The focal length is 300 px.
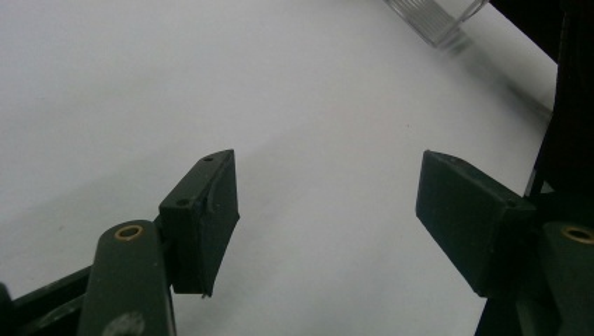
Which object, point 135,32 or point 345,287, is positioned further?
point 135,32

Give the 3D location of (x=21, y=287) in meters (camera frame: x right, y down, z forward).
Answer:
(-0.102, 0.045, 0.112)

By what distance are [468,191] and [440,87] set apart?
9.53 inches

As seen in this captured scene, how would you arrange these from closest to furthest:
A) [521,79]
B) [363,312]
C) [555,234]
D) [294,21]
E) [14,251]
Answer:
[555,234] < [14,251] < [363,312] < [294,21] < [521,79]

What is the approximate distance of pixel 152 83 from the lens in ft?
0.565

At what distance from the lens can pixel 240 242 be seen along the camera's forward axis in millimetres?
151

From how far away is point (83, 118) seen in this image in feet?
0.487

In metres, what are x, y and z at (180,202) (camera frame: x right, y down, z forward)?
(-0.028, 0.008, 0.072)

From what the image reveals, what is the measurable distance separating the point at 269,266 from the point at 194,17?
173 mm

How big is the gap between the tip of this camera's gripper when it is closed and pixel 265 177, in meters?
0.066

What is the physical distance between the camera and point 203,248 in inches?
2.94

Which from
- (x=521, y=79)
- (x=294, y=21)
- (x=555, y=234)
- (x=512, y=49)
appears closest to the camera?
(x=555, y=234)

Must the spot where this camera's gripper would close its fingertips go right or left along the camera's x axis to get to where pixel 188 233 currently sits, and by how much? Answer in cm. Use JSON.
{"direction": "left", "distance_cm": 3.6}

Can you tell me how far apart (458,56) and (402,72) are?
4.14 inches

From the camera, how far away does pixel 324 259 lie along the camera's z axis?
0.163 m

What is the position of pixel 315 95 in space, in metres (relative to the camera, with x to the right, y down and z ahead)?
(0.015, -0.051, 0.218)

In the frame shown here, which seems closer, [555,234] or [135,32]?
[555,234]

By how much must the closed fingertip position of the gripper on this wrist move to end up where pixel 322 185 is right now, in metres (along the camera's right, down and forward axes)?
(0.006, 0.004, 0.073)

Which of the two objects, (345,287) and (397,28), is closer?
(345,287)

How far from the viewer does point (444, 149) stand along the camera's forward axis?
248mm

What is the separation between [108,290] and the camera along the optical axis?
0.053 meters

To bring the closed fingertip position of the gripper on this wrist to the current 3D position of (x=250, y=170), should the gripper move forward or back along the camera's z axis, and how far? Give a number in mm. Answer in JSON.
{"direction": "forward", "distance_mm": 58}

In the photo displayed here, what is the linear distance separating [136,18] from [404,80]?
213mm

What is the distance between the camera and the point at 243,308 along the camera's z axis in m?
0.137

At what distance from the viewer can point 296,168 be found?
0.183m

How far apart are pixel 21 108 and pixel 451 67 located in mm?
347

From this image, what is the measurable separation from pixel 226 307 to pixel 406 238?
11.8cm
